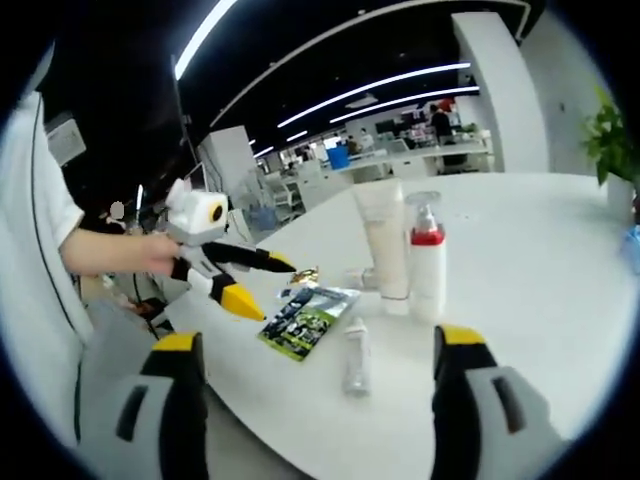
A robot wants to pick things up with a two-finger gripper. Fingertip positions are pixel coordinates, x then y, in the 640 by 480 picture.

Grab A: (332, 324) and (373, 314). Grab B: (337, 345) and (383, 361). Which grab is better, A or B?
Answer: B

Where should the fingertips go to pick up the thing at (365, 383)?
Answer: [[344, 356], [378, 350]]

